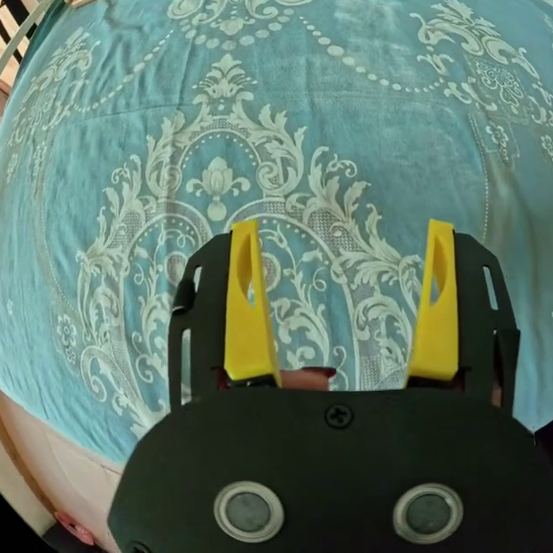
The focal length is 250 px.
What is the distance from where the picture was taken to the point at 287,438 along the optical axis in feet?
0.170

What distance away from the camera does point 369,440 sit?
47 mm

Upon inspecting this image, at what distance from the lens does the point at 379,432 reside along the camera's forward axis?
4.8 cm

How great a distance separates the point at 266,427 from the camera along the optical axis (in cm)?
5.4
